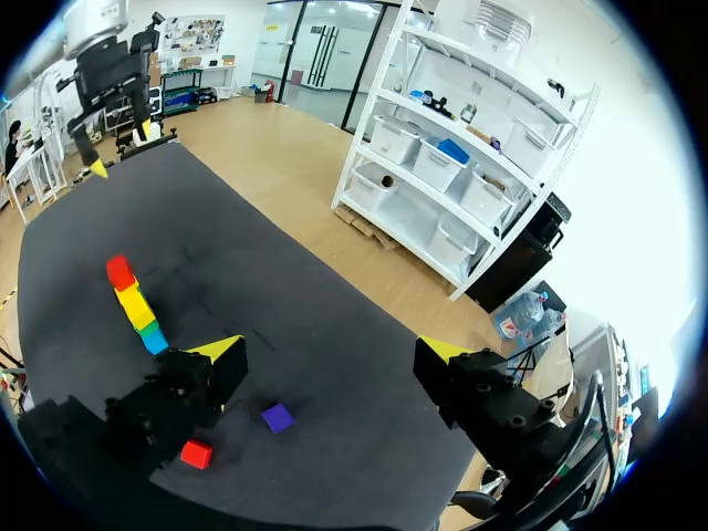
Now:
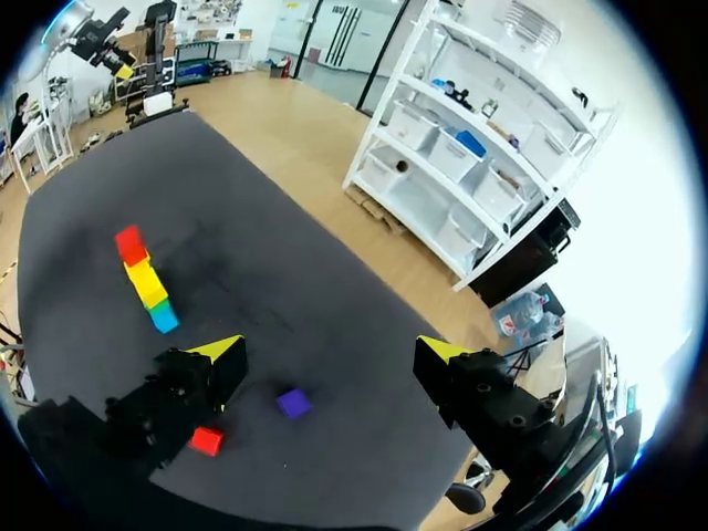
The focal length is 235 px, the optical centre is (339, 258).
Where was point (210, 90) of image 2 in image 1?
[197, 118]
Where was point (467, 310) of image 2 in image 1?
[466, 318]
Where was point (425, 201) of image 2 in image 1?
[414, 214]
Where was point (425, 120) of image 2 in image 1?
[406, 132]
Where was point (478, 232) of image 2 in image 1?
[469, 239]
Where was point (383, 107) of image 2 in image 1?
[364, 124]
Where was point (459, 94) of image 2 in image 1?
[438, 103]
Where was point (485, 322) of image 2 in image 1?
[485, 328]
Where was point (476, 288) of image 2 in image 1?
[473, 295]
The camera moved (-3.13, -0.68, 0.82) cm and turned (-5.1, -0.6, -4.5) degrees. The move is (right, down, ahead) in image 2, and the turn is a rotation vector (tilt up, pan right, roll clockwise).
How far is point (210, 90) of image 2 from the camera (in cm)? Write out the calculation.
Same point in image 1: (197, 118)
Lens distortion: too large to triangulate
Estimated depth ≈ 209.4 cm
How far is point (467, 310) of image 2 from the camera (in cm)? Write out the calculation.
Same point in image 1: (466, 318)
Lens distortion: too large to triangulate
Estimated depth ≈ 142.5 cm
